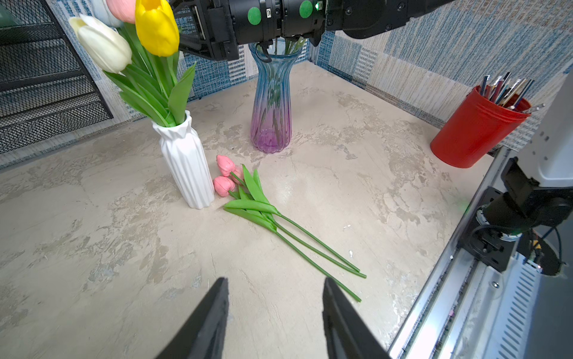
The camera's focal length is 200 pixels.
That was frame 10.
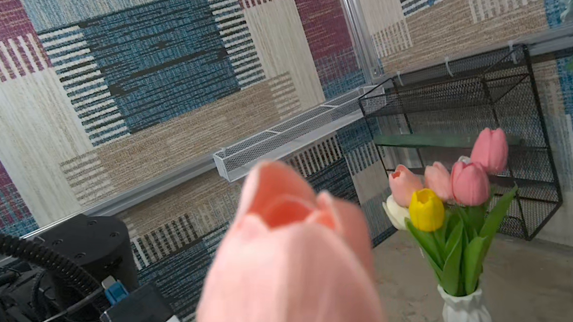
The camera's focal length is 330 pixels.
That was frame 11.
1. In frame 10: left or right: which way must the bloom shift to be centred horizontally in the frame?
right
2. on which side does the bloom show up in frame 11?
right
